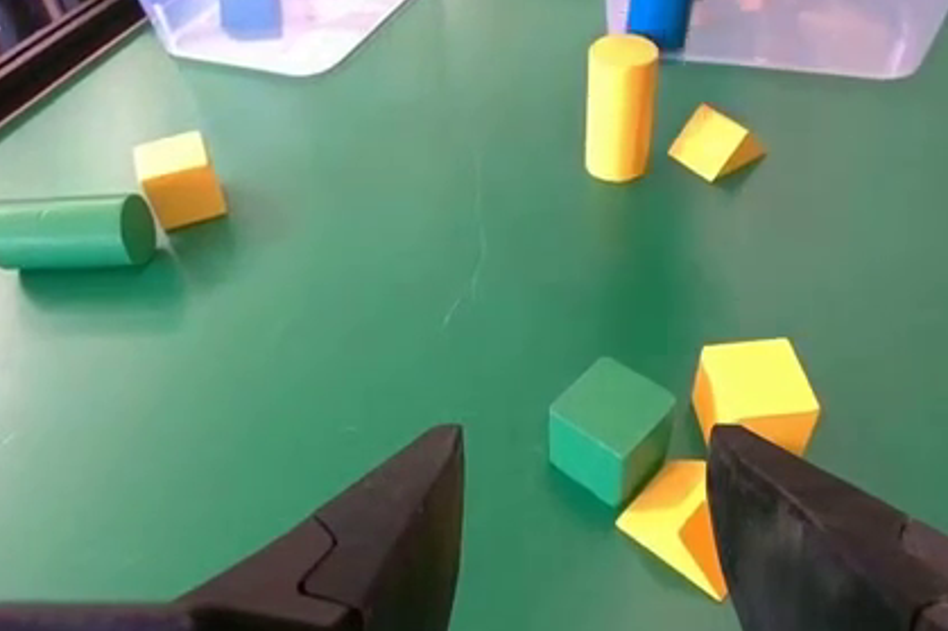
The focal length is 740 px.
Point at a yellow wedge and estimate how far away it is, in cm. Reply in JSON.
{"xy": [679, 530], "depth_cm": 21.4}
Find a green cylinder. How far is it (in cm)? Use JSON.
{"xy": [66, 231], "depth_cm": 31.0}
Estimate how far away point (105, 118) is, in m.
0.418
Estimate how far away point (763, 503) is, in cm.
8.7
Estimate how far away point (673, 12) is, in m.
0.301
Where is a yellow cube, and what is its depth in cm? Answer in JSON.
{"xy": [754, 394], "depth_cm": 22.9}
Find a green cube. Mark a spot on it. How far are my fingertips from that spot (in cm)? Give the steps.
Where the fingertips would meet: at (595, 463), depth ≈ 11.0 cm
Green cube: at (612, 424), depth ≈ 22.4 cm
Forward = object depth - fingertip depth = 22.4 - 11.0 = 11.4 cm
Right of the fingertips ≈ 1.6 cm
Down from the fingertips ≈ 0.8 cm
Total distance = √(forward² + right² + down²) = √(11.4² + 1.6² + 0.8²) = 11.5 cm
